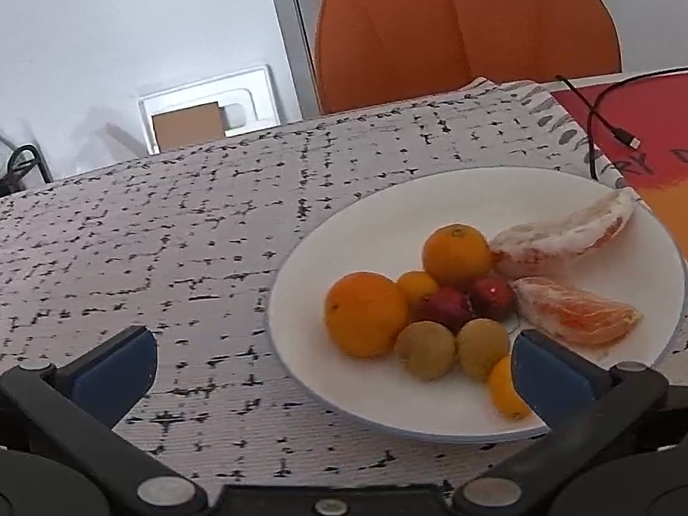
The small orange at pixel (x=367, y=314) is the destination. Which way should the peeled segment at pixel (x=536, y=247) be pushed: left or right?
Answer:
left
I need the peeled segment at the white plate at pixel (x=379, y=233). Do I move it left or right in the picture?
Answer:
left
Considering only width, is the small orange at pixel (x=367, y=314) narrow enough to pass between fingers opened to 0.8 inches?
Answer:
no
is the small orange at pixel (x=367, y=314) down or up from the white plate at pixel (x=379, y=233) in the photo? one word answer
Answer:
down
